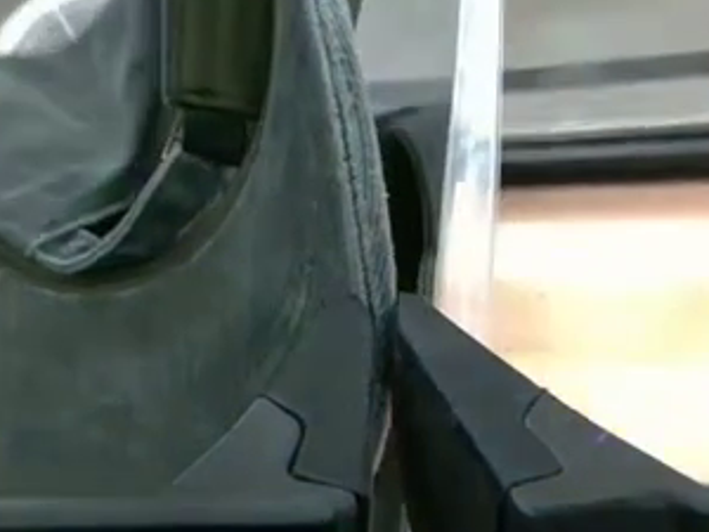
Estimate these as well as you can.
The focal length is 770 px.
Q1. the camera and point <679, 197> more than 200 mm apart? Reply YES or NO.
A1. YES.

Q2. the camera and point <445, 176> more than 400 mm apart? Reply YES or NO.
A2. NO.

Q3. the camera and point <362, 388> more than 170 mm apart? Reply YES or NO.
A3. NO.

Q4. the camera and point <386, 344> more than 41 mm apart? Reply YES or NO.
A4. YES.

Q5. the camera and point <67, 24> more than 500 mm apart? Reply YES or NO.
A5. NO.

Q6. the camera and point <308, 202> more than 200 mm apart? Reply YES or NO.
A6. NO.

